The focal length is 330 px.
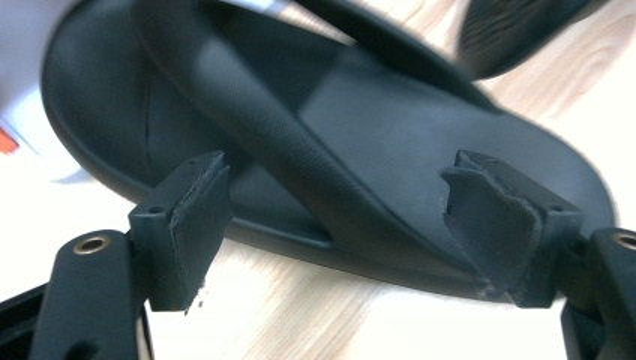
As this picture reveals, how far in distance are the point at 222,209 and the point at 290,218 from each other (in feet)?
0.173

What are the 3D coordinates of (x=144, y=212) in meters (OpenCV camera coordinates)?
(-0.037, 0.007, 0.069)

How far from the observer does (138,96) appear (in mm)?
166

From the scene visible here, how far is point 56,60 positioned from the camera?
0.536 ft

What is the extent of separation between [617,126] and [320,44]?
0.186m

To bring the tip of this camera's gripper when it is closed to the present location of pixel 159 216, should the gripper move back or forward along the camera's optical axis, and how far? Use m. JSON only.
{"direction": "back", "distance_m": 0.040}

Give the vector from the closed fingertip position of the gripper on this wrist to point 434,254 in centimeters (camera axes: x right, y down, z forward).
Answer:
(4.0, 3.3, 1.9)

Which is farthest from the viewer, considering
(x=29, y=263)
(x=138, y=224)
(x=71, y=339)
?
(x=29, y=263)

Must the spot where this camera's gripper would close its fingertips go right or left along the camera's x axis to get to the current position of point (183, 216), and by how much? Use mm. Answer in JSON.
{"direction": "left", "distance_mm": 35}

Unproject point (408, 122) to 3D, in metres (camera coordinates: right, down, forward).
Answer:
(0.047, -0.030, 0.169)

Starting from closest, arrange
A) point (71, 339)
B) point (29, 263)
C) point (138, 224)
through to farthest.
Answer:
1. point (71, 339)
2. point (138, 224)
3. point (29, 263)

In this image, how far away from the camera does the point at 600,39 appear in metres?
0.216

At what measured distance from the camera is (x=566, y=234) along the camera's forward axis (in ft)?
0.229

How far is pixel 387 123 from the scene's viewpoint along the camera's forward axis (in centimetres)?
16.9

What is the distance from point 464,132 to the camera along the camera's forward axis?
0.167m

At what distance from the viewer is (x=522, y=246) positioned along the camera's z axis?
2.94 inches

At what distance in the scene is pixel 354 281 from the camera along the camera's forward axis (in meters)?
0.162

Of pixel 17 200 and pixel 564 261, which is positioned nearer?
pixel 564 261

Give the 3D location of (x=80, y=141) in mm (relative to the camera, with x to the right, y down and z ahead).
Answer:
(-111, -18, 151)

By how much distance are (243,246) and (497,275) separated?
117 mm

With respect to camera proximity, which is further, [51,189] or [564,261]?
[51,189]

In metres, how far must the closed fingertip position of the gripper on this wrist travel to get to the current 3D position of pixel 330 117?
0.069

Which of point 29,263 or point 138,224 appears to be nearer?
point 138,224

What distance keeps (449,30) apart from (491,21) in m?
0.044

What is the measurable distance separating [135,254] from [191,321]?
3.93 inches

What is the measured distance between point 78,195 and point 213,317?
0.096m

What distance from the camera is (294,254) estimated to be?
0.147 meters
